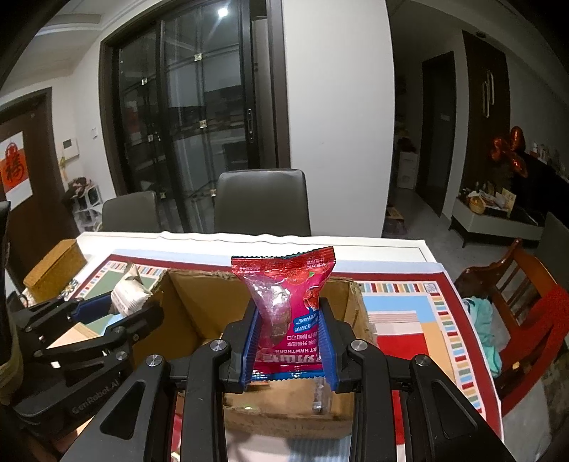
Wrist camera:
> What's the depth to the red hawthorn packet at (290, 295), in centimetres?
around 10.7 centimetres
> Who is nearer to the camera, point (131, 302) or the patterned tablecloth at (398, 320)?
point (131, 302)
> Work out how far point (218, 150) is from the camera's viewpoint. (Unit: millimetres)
around 1330 millimetres
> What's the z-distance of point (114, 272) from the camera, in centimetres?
around 48.5 centimetres
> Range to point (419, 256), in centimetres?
around 49.0 centimetres
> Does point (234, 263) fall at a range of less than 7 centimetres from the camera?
no
